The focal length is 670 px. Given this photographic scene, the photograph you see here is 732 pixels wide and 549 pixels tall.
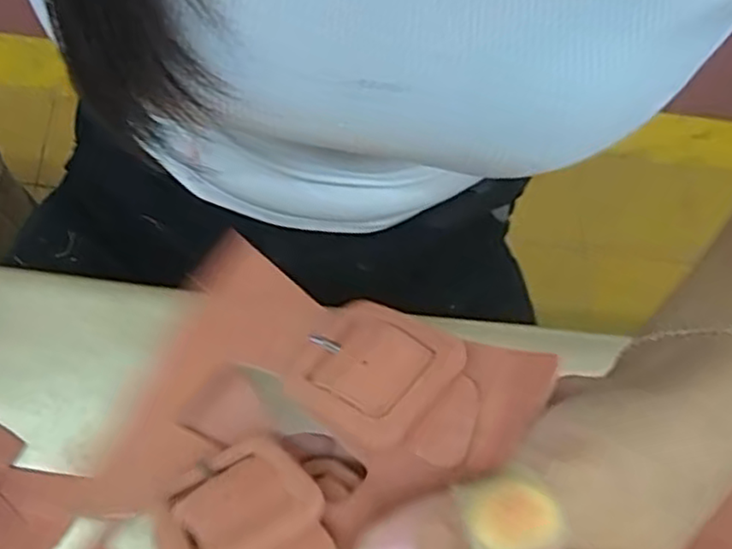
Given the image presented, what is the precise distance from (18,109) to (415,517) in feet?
3.791

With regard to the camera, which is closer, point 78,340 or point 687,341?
point 687,341

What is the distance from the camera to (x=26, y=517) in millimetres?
312

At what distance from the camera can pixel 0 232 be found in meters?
0.648

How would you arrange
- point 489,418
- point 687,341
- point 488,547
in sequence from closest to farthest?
point 488,547 → point 489,418 → point 687,341

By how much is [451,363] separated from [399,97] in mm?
89

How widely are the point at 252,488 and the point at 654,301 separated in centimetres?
112.7

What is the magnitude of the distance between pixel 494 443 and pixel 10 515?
250mm

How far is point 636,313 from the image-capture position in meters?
1.207

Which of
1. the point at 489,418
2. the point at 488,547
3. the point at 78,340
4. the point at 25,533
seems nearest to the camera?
the point at 488,547

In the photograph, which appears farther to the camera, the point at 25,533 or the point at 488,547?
the point at 25,533

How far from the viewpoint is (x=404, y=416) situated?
212 millimetres

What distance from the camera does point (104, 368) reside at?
35.3cm

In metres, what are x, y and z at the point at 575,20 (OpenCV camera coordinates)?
(0.059, -0.076, 0.222)

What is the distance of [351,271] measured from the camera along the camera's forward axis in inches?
16.52

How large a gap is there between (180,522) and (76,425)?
185 millimetres

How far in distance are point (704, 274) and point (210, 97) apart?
211 mm

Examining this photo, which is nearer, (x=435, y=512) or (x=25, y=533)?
(x=435, y=512)

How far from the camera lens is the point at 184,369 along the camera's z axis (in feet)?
1.034

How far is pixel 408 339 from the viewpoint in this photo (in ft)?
0.752

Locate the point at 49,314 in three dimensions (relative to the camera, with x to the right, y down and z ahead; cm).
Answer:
(-18.4, 2.3, 35.9)

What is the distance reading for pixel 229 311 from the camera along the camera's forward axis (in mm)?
306

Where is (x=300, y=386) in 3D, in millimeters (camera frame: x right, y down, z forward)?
(-24, 40, 234)
